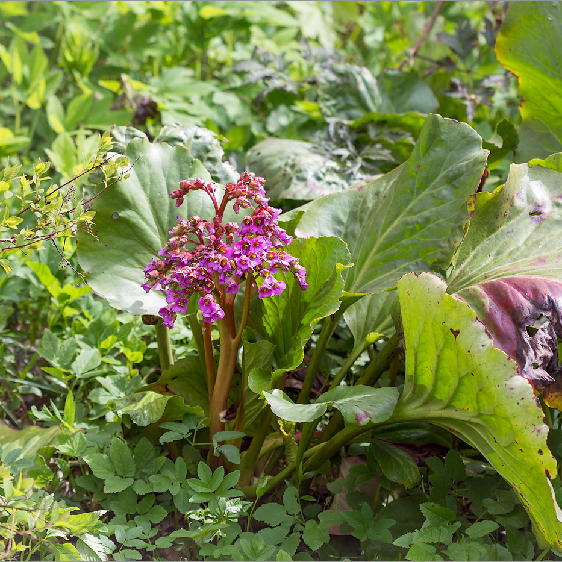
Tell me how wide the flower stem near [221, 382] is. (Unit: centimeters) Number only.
1.1
